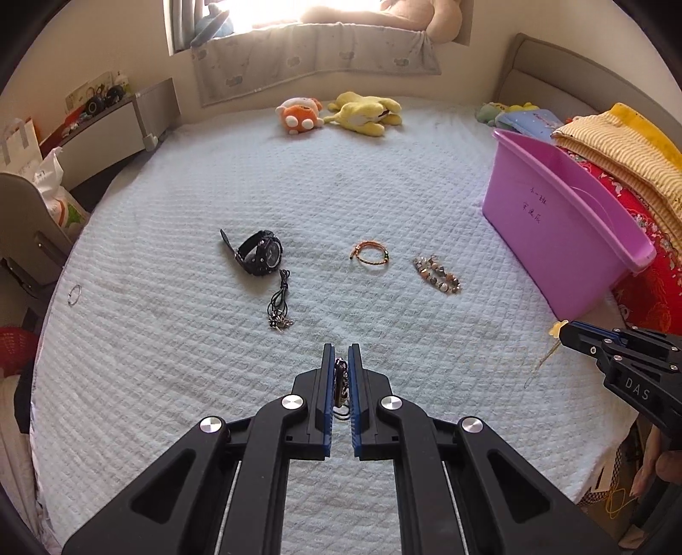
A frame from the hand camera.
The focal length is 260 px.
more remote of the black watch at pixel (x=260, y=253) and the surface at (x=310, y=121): the surface at (x=310, y=121)
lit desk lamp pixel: not visible
